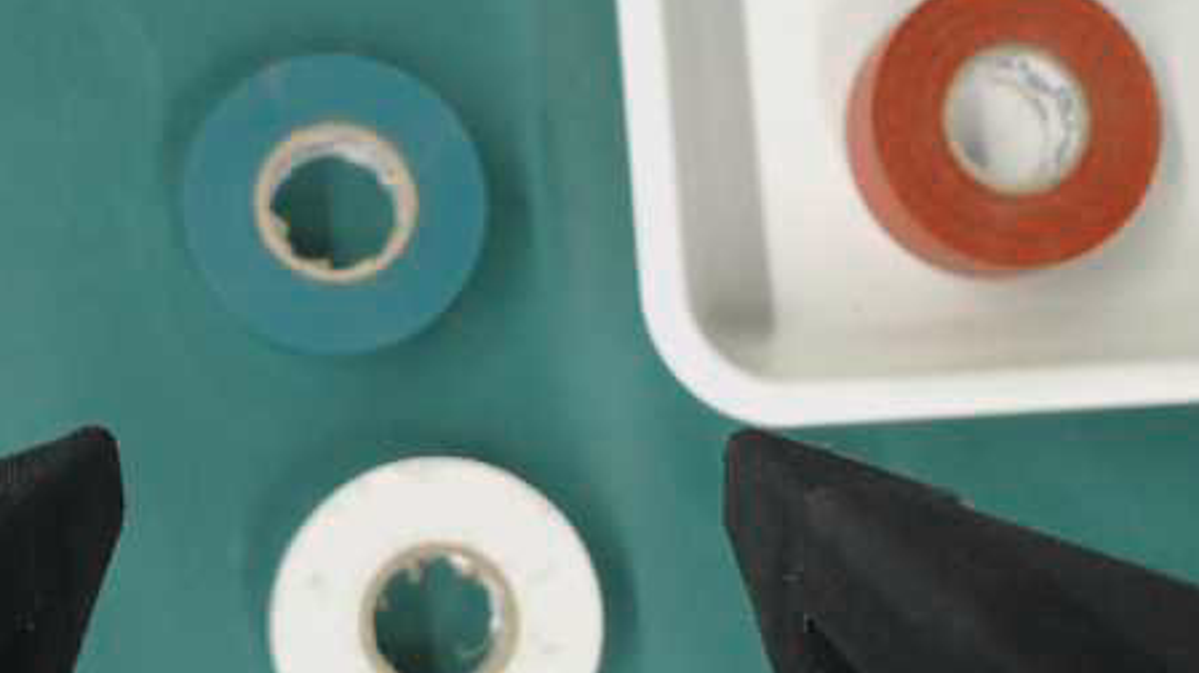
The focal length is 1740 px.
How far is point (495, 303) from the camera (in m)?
0.412
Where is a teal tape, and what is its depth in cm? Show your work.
Pixel: (316, 105)
Edges: (228, 97), (441, 310)
Span in the image = √((441 - 228)² + (310 - 97)²) = 301 px
Actual span ≈ 6.9 cm
Distance from the camera = focal length · actual span / span in the image = 1740 · 6.9 / 301 = 39.9 cm
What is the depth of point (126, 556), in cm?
39.6
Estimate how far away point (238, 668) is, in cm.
39.6
